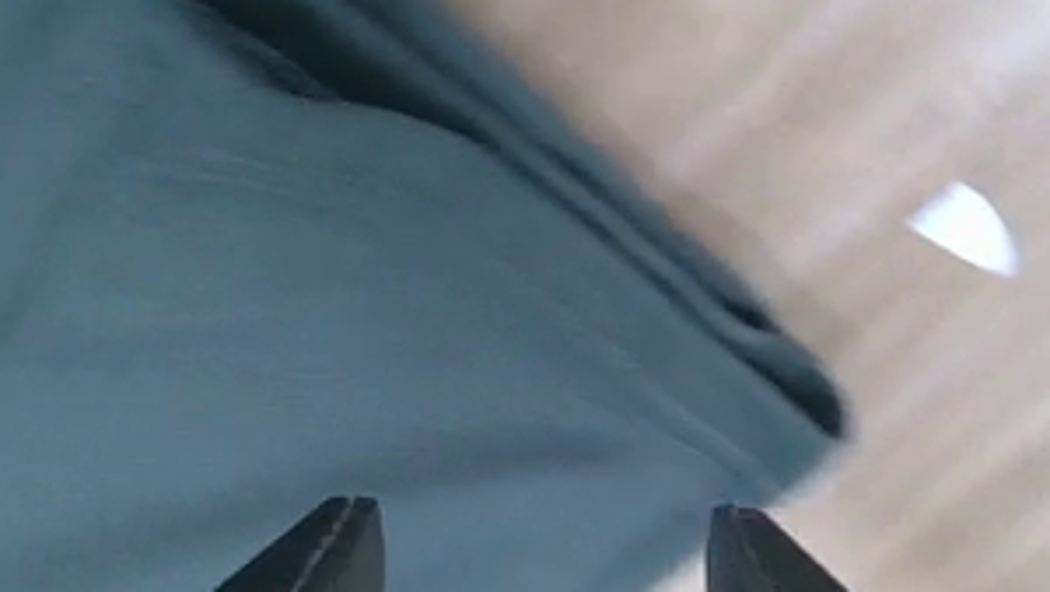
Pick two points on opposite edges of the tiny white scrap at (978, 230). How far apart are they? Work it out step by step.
Real span ≈ 1.5 cm
Opposite edges: (928, 202), (1017, 251)
Span in pixels = √((1017 - 928)² + (251 - 202)²) = 102 px
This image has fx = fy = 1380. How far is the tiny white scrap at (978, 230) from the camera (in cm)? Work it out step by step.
Distance = focal length × real span / span in pixels = 1380 × 1.5 / 102 = 20.3 cm
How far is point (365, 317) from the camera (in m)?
0.198
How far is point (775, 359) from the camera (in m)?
0.200
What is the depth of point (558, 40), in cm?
17.9
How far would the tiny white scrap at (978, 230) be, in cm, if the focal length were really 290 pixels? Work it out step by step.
Distance = focal length × real span / span in pixels = 290 × 1.5 / 102 = 4.3 cm
